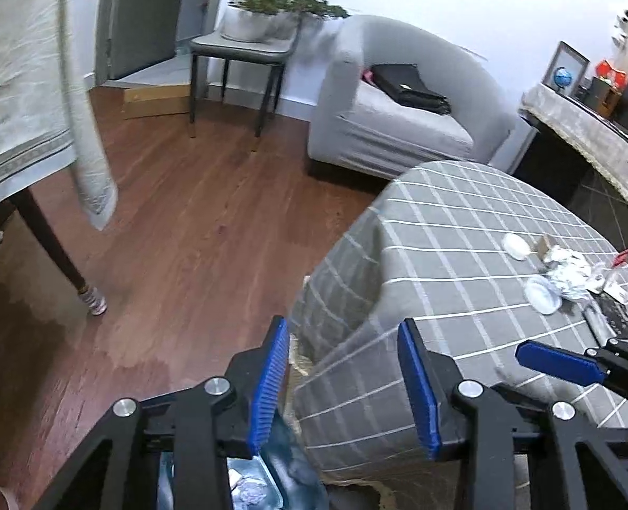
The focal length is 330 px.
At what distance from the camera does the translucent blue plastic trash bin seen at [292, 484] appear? Maybe 499 mm.
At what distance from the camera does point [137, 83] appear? Maybe 1706 mm.
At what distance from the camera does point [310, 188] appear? Maybe 1223 mm.
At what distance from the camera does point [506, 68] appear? Maybe 1287 mm.
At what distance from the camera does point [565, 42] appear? Maybe 1068 mm.
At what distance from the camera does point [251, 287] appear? Maybe 843 mm.
